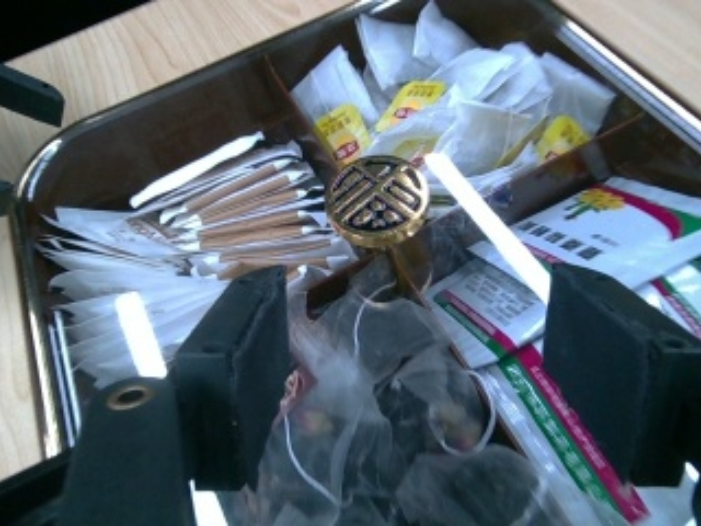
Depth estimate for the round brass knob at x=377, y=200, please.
5.8 in
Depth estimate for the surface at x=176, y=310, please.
6.9 in
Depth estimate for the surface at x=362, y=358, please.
6.0 in
